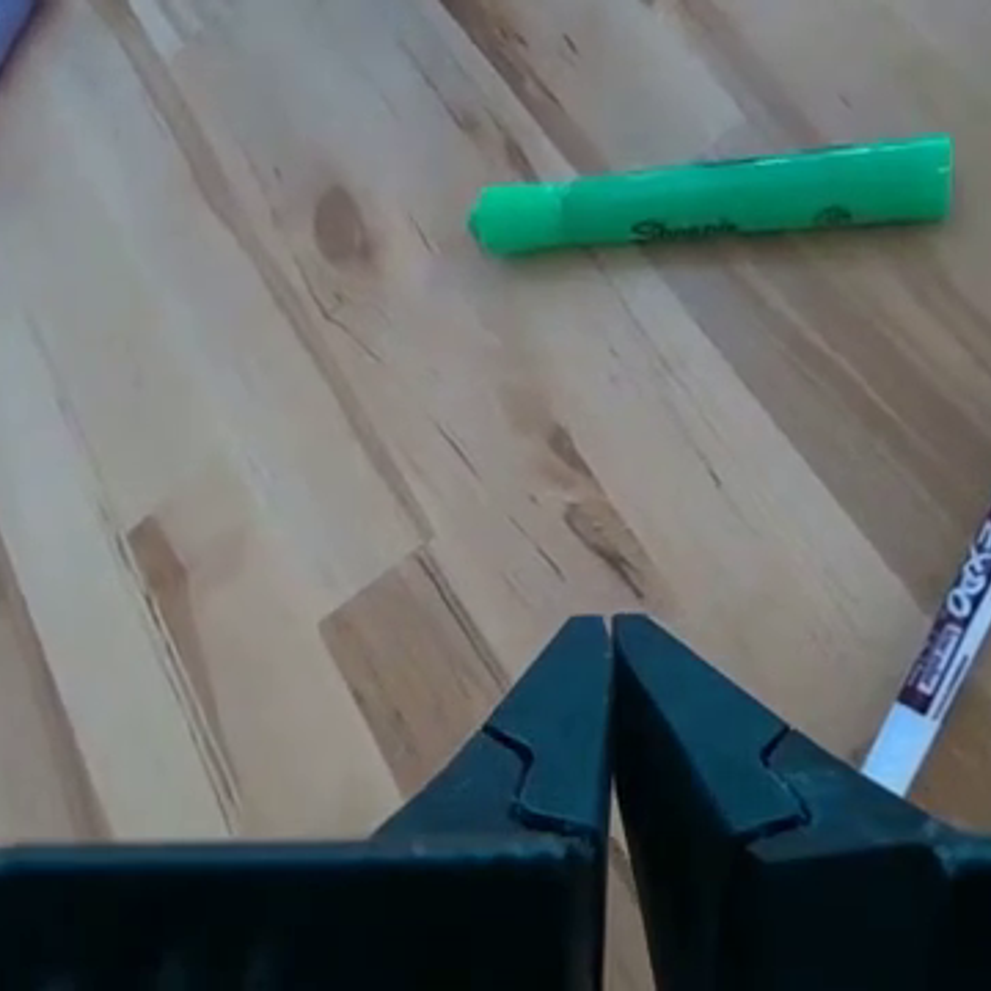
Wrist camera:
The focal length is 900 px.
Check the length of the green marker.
0.119 m

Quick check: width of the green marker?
0.017 m

